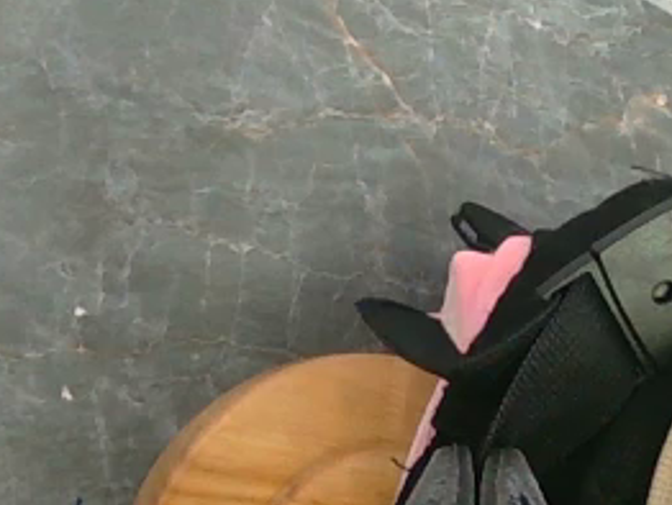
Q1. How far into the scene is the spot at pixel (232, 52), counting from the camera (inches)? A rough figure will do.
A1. About 13 in.

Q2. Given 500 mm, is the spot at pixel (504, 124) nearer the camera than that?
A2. Yes.

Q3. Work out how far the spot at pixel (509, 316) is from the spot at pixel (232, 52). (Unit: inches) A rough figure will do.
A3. About 8 in.

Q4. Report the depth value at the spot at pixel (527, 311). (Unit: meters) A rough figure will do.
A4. About 0.15 m.

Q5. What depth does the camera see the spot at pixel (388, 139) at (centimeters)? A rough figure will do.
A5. About 36 cm.

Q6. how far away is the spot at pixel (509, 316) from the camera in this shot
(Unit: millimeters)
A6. About 151 mm.

